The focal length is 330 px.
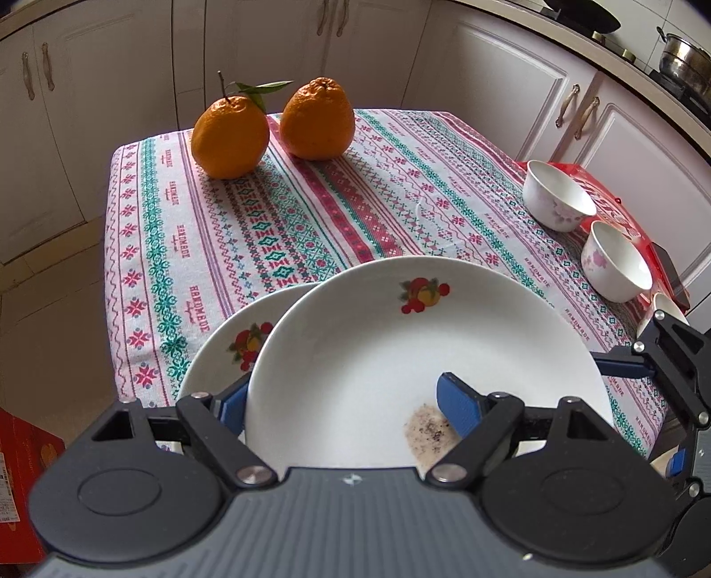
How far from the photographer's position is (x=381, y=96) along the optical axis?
1080mm

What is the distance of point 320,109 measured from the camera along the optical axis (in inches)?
11.24

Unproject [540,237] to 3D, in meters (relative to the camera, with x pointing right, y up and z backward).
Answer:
(0.231, 0.076, -0.355)

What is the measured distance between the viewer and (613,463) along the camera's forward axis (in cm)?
5.2

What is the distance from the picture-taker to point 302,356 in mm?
147

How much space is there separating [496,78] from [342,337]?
40.46 inches

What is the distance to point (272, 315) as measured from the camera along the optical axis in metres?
0.19

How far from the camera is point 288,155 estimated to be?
34.5cm

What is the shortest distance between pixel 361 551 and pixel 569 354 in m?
0.16

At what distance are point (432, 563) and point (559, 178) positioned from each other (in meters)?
0.49

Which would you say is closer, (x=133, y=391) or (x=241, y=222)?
(x=133, y=391)

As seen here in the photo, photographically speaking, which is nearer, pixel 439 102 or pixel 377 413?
pixel 377 413

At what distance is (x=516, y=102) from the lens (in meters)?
0.76

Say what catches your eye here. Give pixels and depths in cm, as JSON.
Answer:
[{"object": "cloth-covered worktop", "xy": [311, 214], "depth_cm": 29.2}, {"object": "cabinets", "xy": [511, 80], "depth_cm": 73.6}, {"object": "round white fruit-print plate", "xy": [400, 347], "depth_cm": 17.0}]

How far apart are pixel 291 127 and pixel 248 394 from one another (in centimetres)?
27.8

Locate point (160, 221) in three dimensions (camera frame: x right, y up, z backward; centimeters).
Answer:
(-16.8, 6.8, -25.0)

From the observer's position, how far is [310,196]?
0.31m

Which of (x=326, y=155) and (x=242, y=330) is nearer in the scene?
(x=242, y=330)
